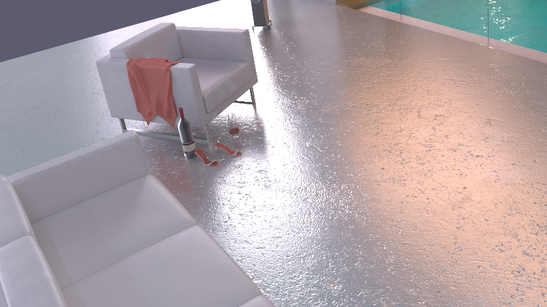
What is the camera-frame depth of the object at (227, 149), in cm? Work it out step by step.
Opposite edges: (214, 143), (240, 155)
True size parallel to the image plane ≈ 23.6 cm
Size in pixels = √((240 - 214)² + (155 - 143)²) = 29 px
Focal length ≈ 590 px
Distance from the camera = focal length × true size / size in pixels = 590 × 23.6 / 29 = 480.1 cm
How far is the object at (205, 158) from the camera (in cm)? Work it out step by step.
Opposite edges: (195, 149), (217, 165)
True size parallel to the image plane ≈ 21.6 cm
Size in pixels = √((217 - 195)² + (165 - 149)²) = 27 px
Distance from the camera = focal length × true size / size in pixels = 590 × 21.6 / 27 = 472.0 cm
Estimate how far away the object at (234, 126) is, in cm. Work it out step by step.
Opposite edges: (230, 113), (236, 138)
True size parallel to the image plane ≈ 22.0 cm
Size in pixels = √((236 - 230)² + (138 - 113)²) = 26 px
Distance from the camera = focal length × true size / size in pixels = 590 × 22.0 / 26 = 499.2 cm
